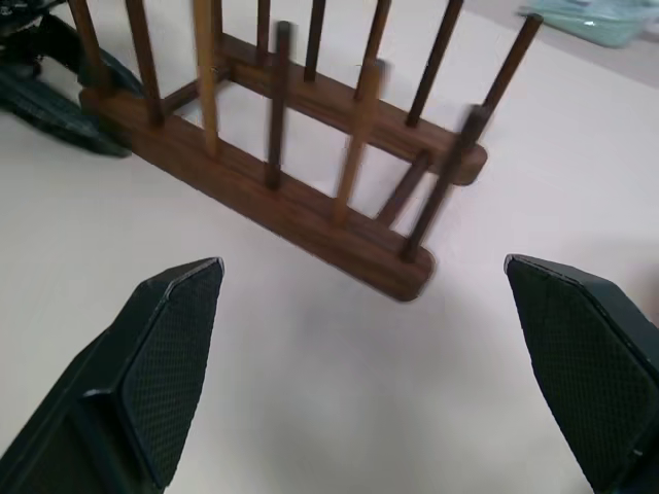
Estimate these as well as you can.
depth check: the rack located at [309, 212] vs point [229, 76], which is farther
point [229, 76]

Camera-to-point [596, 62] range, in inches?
approximately 15.6in

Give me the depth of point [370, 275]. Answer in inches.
approximately 7.5in

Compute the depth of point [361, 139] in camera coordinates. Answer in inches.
approximately 6.4in

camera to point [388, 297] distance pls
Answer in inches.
approximately 7.5in

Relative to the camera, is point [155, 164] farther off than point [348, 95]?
no

